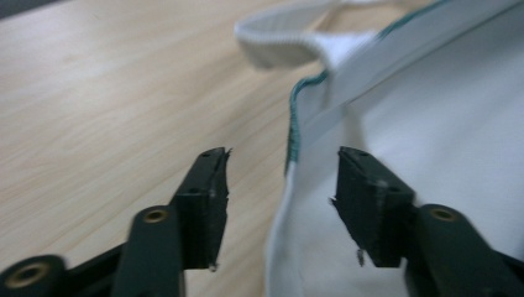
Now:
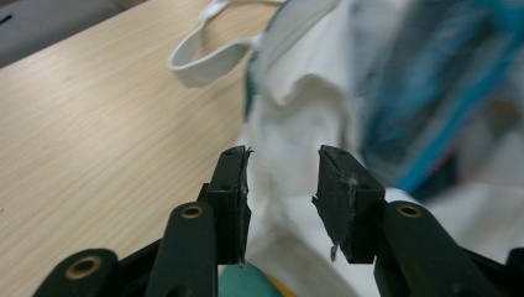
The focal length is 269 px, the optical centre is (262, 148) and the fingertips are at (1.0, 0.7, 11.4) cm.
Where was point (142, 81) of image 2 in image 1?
[172, 79]
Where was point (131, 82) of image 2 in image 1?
[155, 78]
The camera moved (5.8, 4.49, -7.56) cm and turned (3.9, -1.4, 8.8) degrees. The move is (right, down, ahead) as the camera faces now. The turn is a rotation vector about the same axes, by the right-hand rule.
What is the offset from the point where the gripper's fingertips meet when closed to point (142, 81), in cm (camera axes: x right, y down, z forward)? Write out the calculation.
Same point in image 1: (172, 79)
Lens distortion: small
Corrected for the turn = (172, 79) rotated by (-3.9, 1.4, -8.8) degrees = (172, 112)
Parallax in y = 112 - 81 = 31 px
Pixels from centre = 112 - 148 = -36 px
Depth = (focal length × move down - pixels from centre × move ahead) / parallax = (269 × 4.49 - (-36) × (-7.56)) / 31 = (1207.81 - 272.16) / 31 = 935.65 / 31 = 30.2 cm
Right of the camera ≈ -13.5 cm
Down from the camera ≈ -7.7 cm
Offset = (right, down, depth) - fingertips = (-13.5, -7.7, 30.2) - (1.0, 0.7, 11.4) = (-14.5, -8.4, 18.8) cm
Is that point where the fingertips would close? no
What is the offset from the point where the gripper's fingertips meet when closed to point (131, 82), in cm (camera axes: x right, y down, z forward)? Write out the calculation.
Same point in image 1: (155, 78)
Lens distortion: small
Corrected for the turn = (155, 78) rotated by (-3.9, 1.4, -8.8) degrees = (156, 114)
Parallax in y = 114 - 82 = 32 px
Pixels from centre = 114 - 148 = -34 px
Depth = (focal length × move down - pixels from centre × move ahead) / parallax = (269 × 4.49 - (-34) × (-7.56)) / 32 = (1207.81 - 257.04) / 32 = 950.77 / 32 = 29.7 cm
Right of the camera = (x - centre x) × depth / focal length = (131 - 262) × 29.7 / 269 = -14.5 cm
Down from the camera = (y - centre y) × depth / focal length = (82 - 148) × 29.7 / 269 = -7.3 cm
Offset = (right, down, depth) - fingertips = (-14.5, -7.3, 29.7) - (1.0, 0.7, 11.4) = (-15.5, -8.0, 18.3) cm
Is that point where the fingertips would close? no
